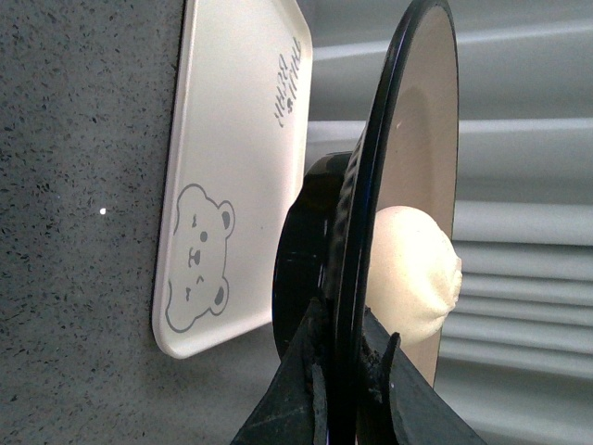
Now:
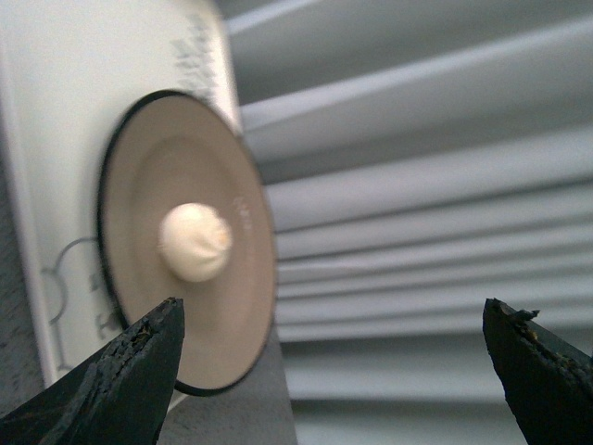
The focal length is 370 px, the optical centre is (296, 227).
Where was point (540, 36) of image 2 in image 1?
[576, 124]
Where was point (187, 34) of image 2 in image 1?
[290, 52]
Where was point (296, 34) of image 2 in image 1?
[371, 74]
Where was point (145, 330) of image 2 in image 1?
on the gripper
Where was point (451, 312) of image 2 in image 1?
[453, 339]
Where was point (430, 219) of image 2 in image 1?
hidden
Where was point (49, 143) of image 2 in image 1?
[199, 104]
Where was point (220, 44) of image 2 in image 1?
[306, 65]
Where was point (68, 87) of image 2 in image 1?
[216, 68]
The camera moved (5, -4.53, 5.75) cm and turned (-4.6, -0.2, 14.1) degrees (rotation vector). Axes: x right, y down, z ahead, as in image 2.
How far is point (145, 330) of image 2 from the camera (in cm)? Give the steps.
Match in image 1: it moves with the camera, so can't triangulate
Estimated depth ≈ 8.2 cm
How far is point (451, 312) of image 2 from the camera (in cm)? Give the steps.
Match in image 1: (453, 339)
Lens distortion: small
Without the rotation = (453, 339) rotated by (4.6, 0.2, -14.1) degrees = (471, 267)
Parallax in y = 267 - 312 = -45 px
Pixels from centre = 267 - 227 = 40 px
Depth = (focal length × move down - pixels from centre × move ahead) / parallax = (370 × (-4.53) - 40 × 5.75) / (-45) = (-1676.1 - 230) / (-45) = -1906.1 / (-45) = 42.4 cm
